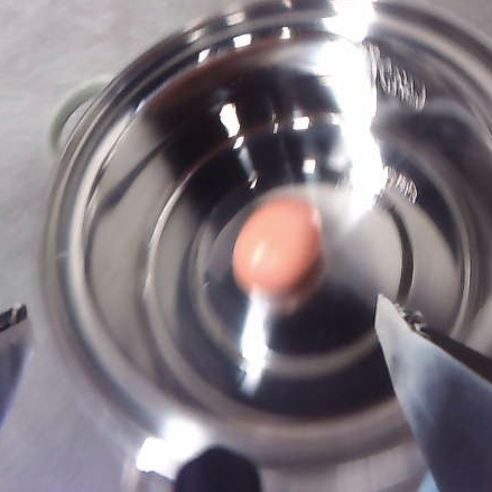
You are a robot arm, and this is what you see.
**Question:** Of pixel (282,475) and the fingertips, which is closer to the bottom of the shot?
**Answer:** pixel (282,475)

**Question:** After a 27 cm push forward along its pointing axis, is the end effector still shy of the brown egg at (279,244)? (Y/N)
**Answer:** N

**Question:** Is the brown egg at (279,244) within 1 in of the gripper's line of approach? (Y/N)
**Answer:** N

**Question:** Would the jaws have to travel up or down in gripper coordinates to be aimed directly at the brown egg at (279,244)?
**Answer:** down

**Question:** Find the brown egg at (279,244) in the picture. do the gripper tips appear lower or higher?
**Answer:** lower

